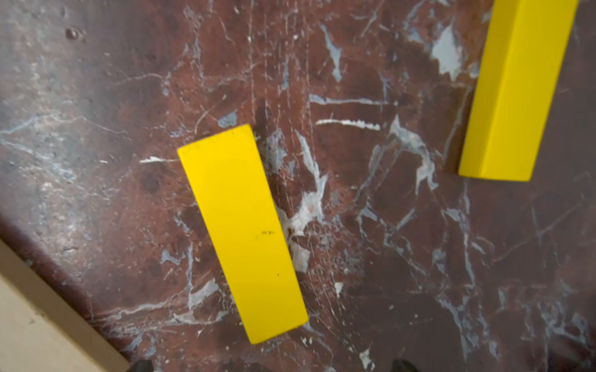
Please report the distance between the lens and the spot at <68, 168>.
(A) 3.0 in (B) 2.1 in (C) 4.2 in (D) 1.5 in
C

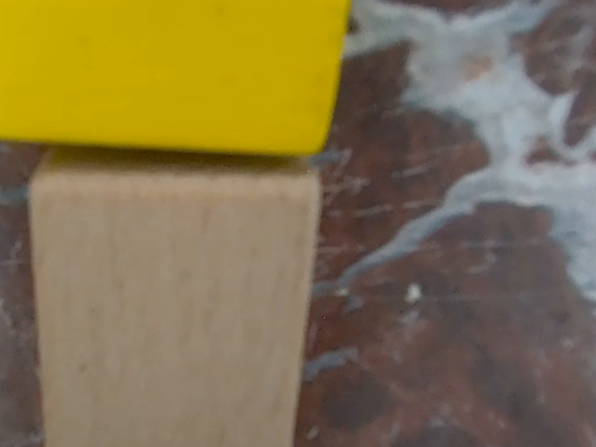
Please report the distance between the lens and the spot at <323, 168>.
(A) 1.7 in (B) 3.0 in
B

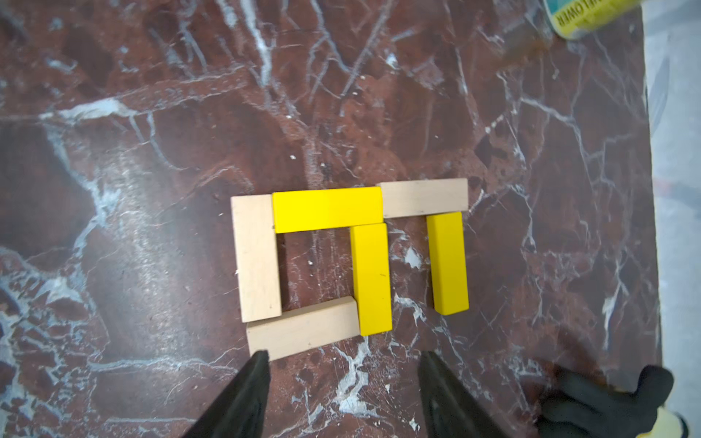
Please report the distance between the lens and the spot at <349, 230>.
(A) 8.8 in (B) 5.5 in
A

